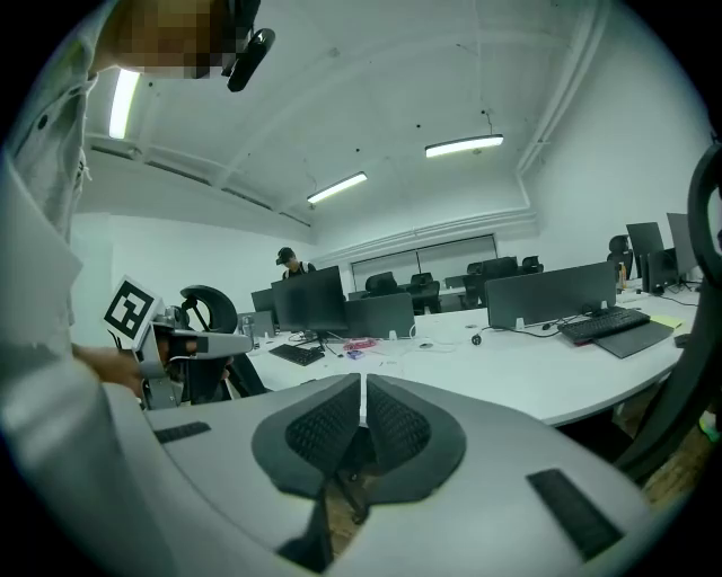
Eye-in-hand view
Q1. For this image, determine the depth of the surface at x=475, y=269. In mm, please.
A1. The camera is 2578 millimeters from the surface at x=475, y=269.

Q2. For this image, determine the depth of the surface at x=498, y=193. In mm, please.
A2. The camera is 2539 millimeters from the surface at x=498, y=193.

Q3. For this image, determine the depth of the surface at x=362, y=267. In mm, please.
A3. The camera is 4592 millimeters from the surface at x=362, y=267.

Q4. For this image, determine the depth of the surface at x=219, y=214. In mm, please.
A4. The camera is 2433 millimeters from the surface at x=219, y=214.

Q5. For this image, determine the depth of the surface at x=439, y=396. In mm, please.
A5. The camera is 68 millimeters from the surface at x=439, y=396.

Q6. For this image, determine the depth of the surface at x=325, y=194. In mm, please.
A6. The camera is 2831 millimeters from the surface at x=325, y=194.

